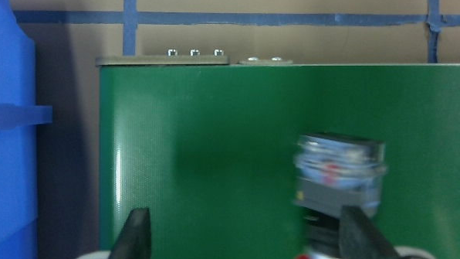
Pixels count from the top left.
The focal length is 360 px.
The blue bin located at (2, 113) right of the gripper? Yes or no?

no

How far must I push the gripper forward so the fingertips line up with the blue bin located at (2, 113)?

5.1 centimeters

